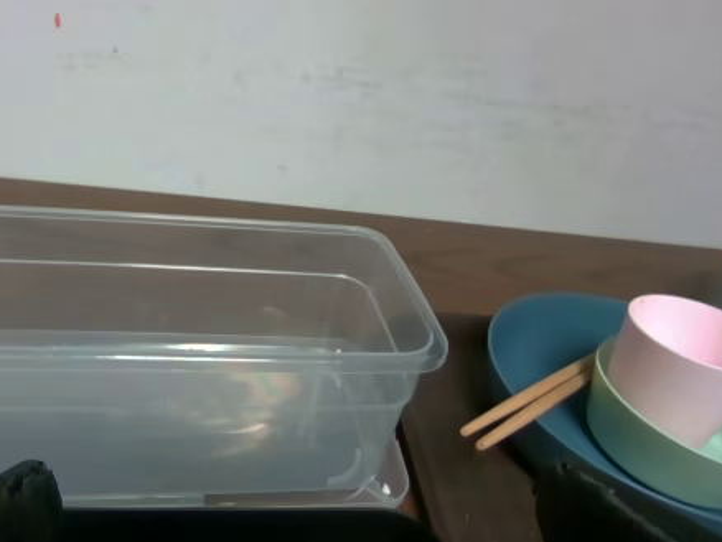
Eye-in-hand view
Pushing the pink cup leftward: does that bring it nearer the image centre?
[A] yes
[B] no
A
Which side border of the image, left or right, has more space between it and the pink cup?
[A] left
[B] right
A
